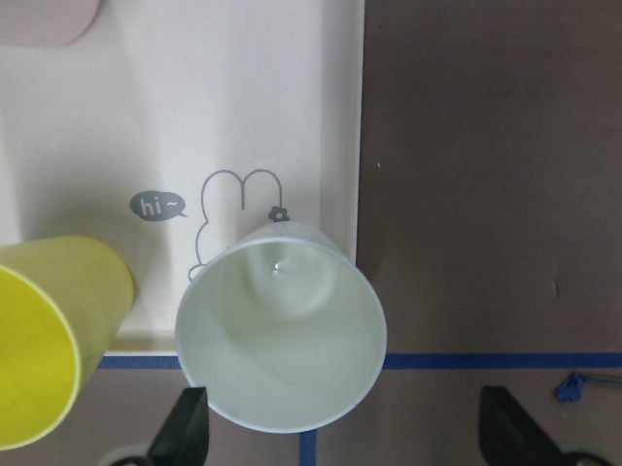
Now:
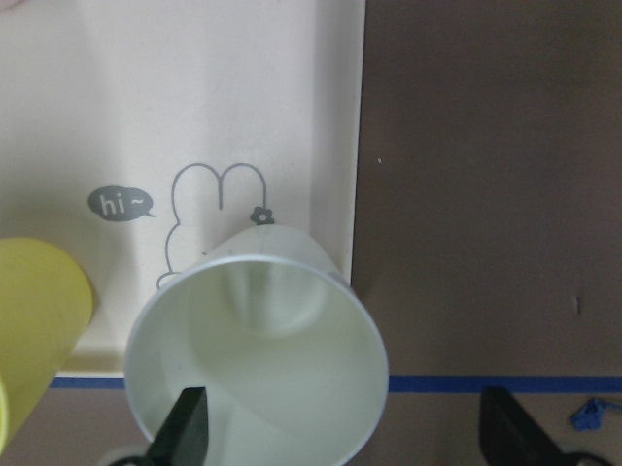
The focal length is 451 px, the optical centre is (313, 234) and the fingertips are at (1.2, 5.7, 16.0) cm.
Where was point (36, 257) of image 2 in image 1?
[88, 252]
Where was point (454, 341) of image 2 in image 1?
[448, 322]
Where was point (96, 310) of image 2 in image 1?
[136, 298]
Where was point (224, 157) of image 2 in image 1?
[246, 164]
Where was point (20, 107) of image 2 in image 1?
[74, 125]
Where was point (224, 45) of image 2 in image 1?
[246, 69]
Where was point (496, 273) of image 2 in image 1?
[483, 262]
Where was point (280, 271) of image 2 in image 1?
[295, 261]
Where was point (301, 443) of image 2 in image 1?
[316, 401]
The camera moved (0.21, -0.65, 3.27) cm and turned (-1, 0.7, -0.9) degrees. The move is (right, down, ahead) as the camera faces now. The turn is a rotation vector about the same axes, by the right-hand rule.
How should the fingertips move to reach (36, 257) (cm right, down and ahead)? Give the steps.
Match in image 1: (88, 252)
Lens distortion: small
Corrected for the turn = (88, 252) rotated by (1, -0.7, 0.9) degrees = (81, 241)
Disparity in x = 81 - 36 = 45 px
Pixels from centre = 81 - 313 = -232 px
Depth = (focal length * move right - pixels from centre * move ahead) / disparity = (451 * 0.21 - (-232) * 3.27) / 45 = (94.71 - (-758.64)) / 45 = 853.35 / 45 = 19.0 cm
Right of the camera = (x - centre x) * depth / focal length = (36 - 313) * 19.0 / 451 = -11.7 cm
Down from the camera = (y - centre y) * depth / focal length = (257 - 234) * 19.0 / 451 = 1.0 cm
From the fingertips = (right, down, depth) - fingertips = (-11.7, 1.0, 19.0) - (1.2, 5.7, 16.0) = (-12.9, -4.7, 3.0) cm
Would closing now pinch that exact spot? no
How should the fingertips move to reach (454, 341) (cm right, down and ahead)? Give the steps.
Match in image 1: (448, 322)
Lens distortion: small
Corrected for the turn = (448, 322) rotated by (1, -0.7, 0.9) degrees = (440, 316)
Disparity in y = 316 - 341 = -25 px
Pixels from centre = 316 - 234 = 82 px
Depth = (focal length * move down - pixels from centre * move ahead) / disparity = (451 * (-0.65) - 82 * 3.27) / (-25) = (-293.15 - 268.14) / (-25) = -561.29 / (-25) = 22.5 cm
Right of the camera = (x - centre x) * depth / focal length = (454 - 313) * 22.5 / 451 = 7.0 cm
Down from the camera = (y - centre y) * depth / focal length = (341 - 234) * 22.5 / 451 = 5.3 cm
From the fingertips = (right, down, depth) - fingertips = (7.0, 5.3, 22.5) - (1.2, 5.7, 16.0) = (5.8, -0.4, 6.5) cm
Would closing now pinch that exact spot? no
